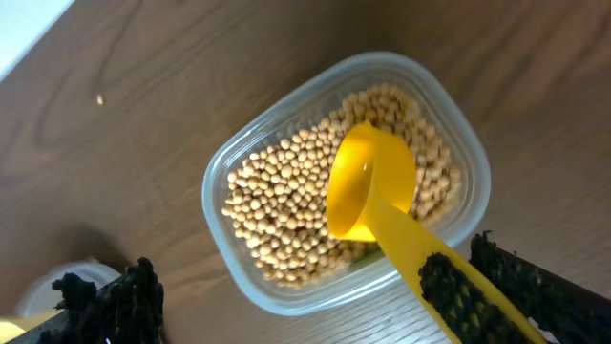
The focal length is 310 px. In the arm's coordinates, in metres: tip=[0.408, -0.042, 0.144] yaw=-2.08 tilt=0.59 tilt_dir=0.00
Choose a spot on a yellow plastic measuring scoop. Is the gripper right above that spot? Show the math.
Yellow plastic measuring scoop: pixel (372, 156)
Going straight down, the gripper lands at: (355, 240)
Error right in the picture: about 0.014 m
Error up in the picture: about 0.049 m
Picture right, in the arm's axes = (cos(yaw), sin(yaw)) = (cos(-2.08), sin(-2.08)) = (-0.487, -0.873)
Picture up, in the arm's axes = (-sin(yaw), cos(yaw)) = (0.873, -0.487)
Move = error right * picture right + error up * picture up = 0.014 * (-0.487, -0.873) + 0.049 * (0.873, -0.487) = (0.036, -0.036) m
New position = tip + move = (0.408, -0.042) + (0.036, -0.036) = (0.444, -0.078) m
Distance to move = sqrt(0.036^2 + (-0.036)^2) = 0.051 m
Lined up (within 0.02 m)? 0.051 >= 0.02, so no
